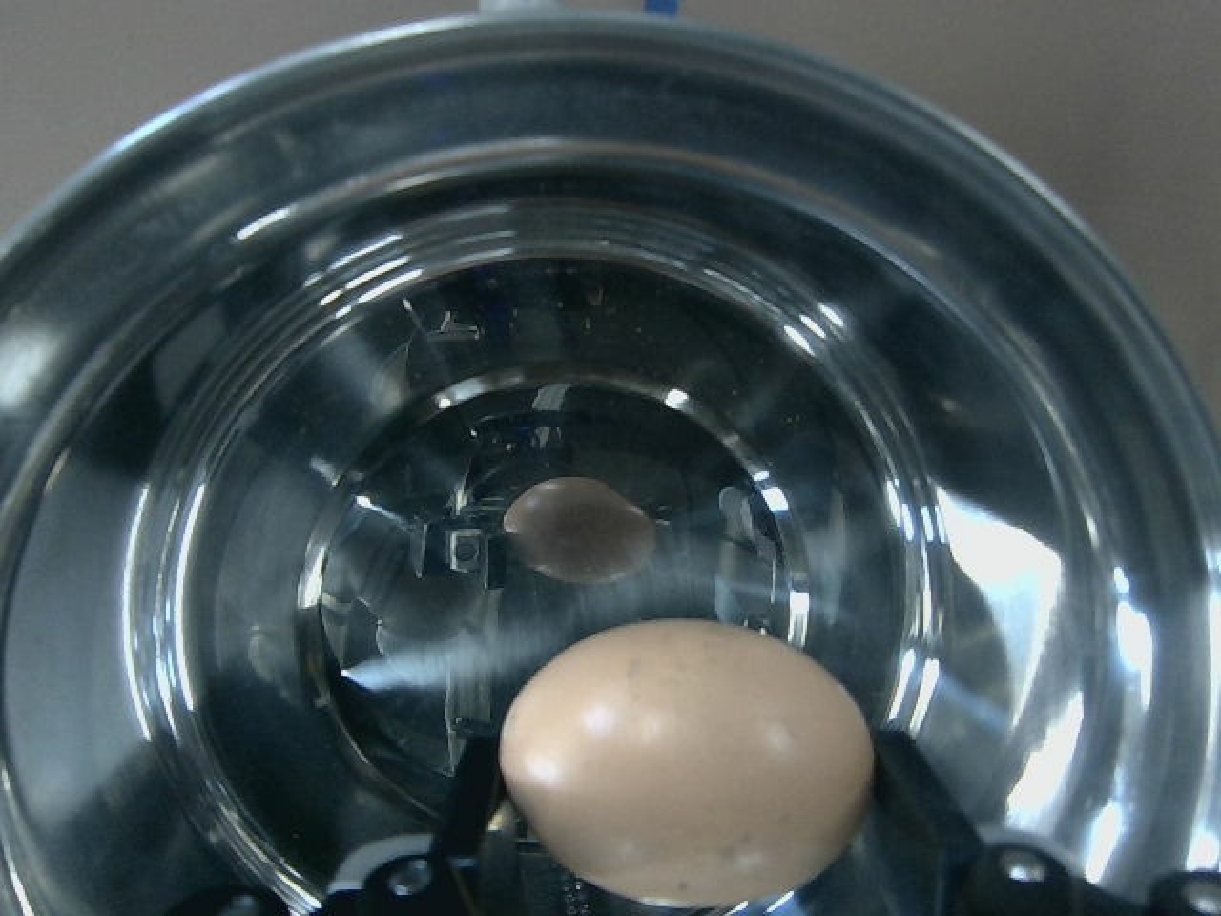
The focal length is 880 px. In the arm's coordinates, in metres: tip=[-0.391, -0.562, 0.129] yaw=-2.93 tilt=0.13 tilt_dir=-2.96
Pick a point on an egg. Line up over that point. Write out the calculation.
Egg: pixel (689, 758)
Where the gripper would land: (683, 778)
Gap right in the picture ≈ -0.004 m
Gap up in the picture ≈ 0.017 m
Picture right, in the arm's axes = (cos(yaw), sin(yaw)) = (cos(-2.93), sin(-2.93)) = (-0.978, -0.210)
Picture up, in the arm's axes = (-sin(yaw), cos(yaw)) = (0.210, -0.978)
Move = gap right * picture right + gap up * picture up = -0.004 * (-0.978, -0.210) + 0.017 * (0.210, -0.978) = (0.007, -0.016) m
Target = tip + move = (-0.391, -0.562) + (0.007, -0.016) = (-0.384, -0.578) m
Distance to move = sqrt(0.007^2 + (-0.016)^2) = 0.017 m
Lined up before moving (within 0.02 m)? 0.017 < 0.02, so yes
